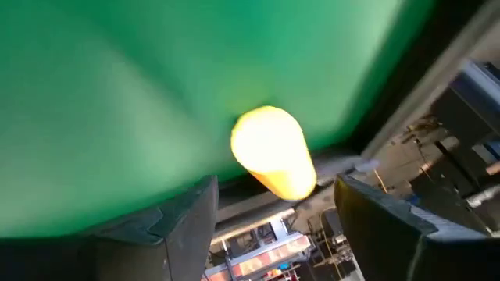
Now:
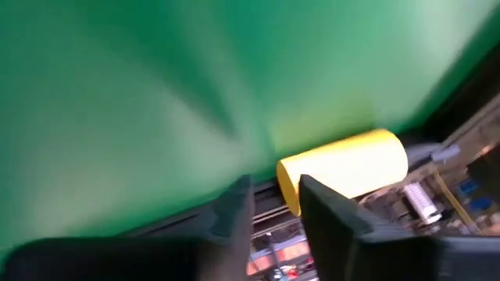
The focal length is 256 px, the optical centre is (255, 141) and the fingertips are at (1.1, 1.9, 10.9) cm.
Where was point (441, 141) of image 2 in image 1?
[360, 153]
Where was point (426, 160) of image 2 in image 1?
[351, 170]
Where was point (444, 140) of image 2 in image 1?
[362, 152]
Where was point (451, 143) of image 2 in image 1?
[370, 156]
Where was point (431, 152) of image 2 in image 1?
[354, 163]
